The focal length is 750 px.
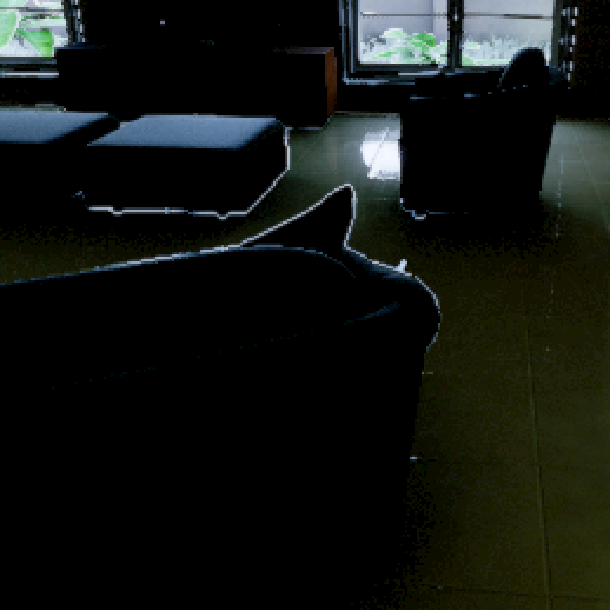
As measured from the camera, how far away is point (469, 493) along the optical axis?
83.0 inches

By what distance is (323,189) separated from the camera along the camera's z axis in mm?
4744

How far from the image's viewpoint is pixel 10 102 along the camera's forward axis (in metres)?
7.53

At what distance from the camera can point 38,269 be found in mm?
3799

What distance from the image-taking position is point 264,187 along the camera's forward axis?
14.9ft

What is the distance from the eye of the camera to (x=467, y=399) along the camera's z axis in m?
2.53

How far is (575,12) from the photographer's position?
19.5ft

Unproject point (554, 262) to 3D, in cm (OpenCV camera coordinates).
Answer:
(123, -21, 353)

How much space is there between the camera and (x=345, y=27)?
6459mm

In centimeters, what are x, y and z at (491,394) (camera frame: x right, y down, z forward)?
(66, 31, 255)

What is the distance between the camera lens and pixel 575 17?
5967 mm

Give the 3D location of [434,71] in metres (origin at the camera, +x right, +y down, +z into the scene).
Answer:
(1.17, -2.05, 6.47)
